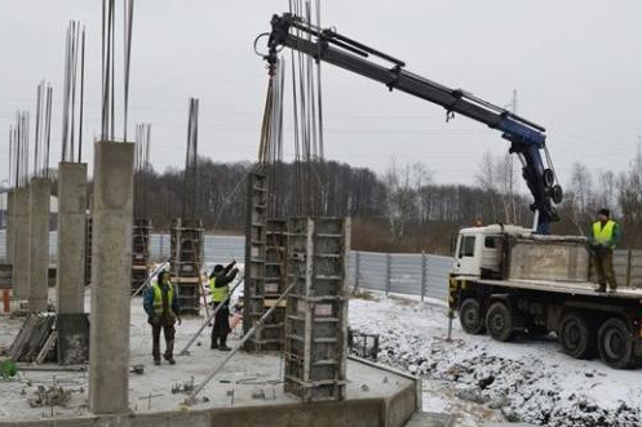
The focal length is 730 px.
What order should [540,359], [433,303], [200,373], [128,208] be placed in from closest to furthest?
1. [128,208]
2. [200,373]
3. [540,359]
4. [433,303]

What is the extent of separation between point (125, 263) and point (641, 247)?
2370cm

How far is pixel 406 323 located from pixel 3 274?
12669 millimetres

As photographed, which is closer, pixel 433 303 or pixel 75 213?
pixel 75 213

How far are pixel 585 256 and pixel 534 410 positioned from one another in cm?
639

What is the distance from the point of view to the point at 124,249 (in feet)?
27.2

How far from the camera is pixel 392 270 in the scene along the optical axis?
88.7 feet

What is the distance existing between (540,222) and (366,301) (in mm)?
7204

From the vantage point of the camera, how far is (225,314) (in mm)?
13288

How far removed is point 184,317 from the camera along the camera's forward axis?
17355mm

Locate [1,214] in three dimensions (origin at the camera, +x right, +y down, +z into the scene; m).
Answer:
(-25.48, 0.10, 57.36)

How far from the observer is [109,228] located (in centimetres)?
824

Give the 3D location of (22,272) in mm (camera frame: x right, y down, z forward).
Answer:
(-8154, 1623, 19580)

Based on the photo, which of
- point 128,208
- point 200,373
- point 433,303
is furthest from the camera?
point 433,303

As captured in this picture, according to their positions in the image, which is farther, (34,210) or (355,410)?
(34,210)

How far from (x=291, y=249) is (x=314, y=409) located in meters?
2.22

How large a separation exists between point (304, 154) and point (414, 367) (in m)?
7.19

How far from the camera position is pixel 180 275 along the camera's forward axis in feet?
56.9

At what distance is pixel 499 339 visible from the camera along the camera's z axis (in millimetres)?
16910

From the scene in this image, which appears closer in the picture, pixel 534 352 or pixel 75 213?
pixel 75 213

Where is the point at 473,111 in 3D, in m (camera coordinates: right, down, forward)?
(3.86, -2.58, 18.77)

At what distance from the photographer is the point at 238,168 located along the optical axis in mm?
70212

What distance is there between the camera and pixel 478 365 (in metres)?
15.3
